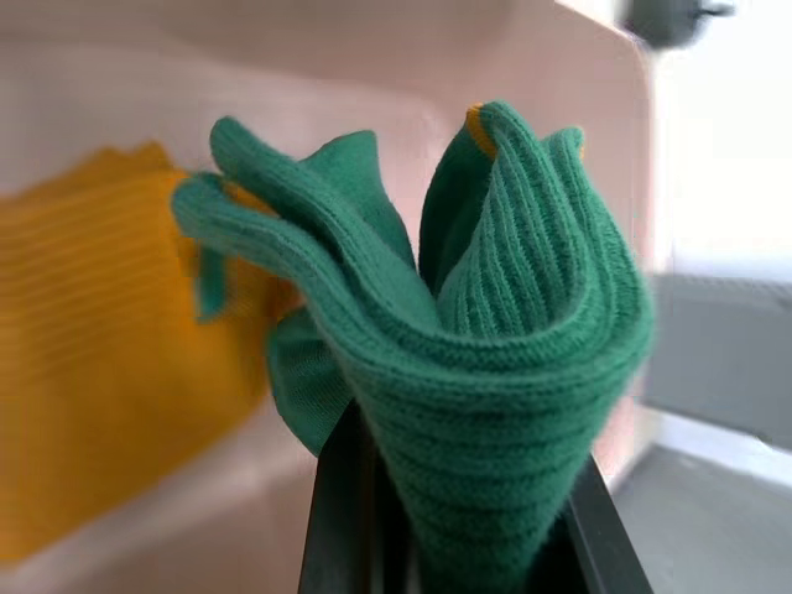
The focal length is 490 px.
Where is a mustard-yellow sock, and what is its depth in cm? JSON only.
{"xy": [100, 373], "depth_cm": 12.4}
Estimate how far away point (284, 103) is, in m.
0.163
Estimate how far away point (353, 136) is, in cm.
11.7
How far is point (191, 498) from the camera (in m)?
0.165
